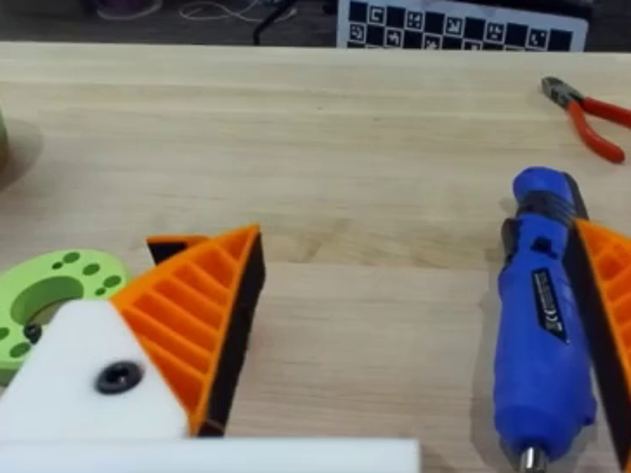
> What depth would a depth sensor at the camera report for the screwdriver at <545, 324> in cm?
30.1 cm or so.
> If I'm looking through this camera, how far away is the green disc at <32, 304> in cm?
Approximately 40.2 cm.
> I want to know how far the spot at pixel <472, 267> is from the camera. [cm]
Around 39.7 cm.
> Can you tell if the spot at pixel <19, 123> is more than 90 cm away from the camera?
No
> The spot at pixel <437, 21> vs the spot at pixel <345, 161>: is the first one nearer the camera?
No
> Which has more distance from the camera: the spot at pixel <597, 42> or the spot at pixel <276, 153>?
I'd go with the spot at pixel <597, 42>.
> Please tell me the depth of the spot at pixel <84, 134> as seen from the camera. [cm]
The spot at pixel <84, 134> sits about 56.2 cm away.
